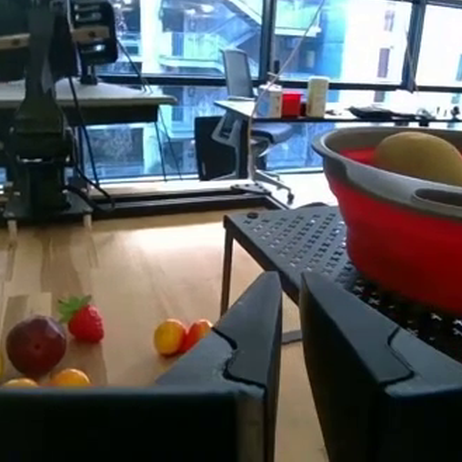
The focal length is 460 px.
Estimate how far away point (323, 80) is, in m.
2.635
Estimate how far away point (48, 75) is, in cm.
37.0
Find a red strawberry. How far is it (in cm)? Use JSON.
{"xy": [80, 315], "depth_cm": 42.9}
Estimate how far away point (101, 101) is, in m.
1.090
